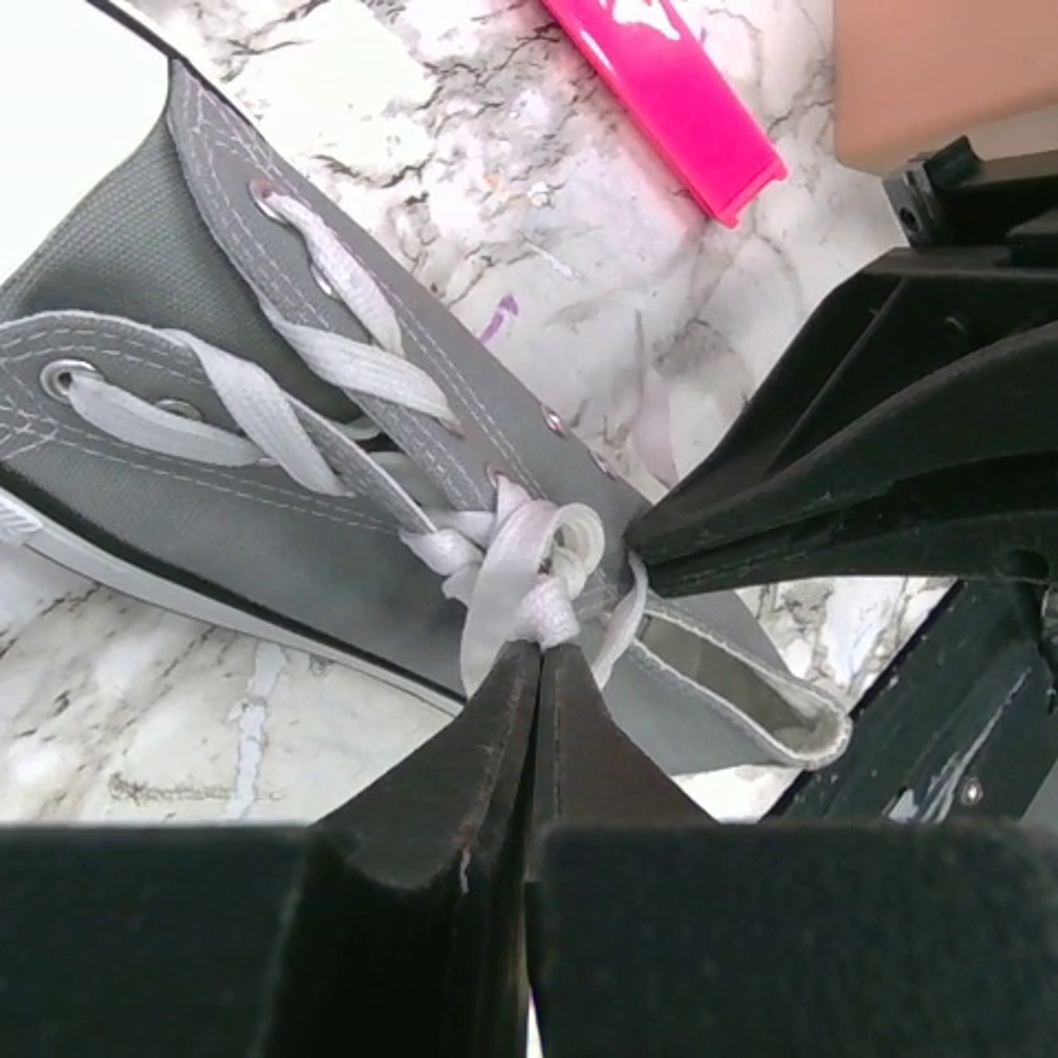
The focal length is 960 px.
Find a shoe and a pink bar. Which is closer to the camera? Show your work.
Shoe: at (34, 263), depth ≈ 14.6 cm
Pink bar: at (728, 148), depth ≈ 27.6 cm
Compare the depths: 14.6 < 27.6
Closer to the camera: shoe
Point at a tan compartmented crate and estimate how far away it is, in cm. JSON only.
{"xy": [1032, 76], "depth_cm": 28.0}
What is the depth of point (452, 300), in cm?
24.3
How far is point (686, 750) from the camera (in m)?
0.24
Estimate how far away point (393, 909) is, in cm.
4.3
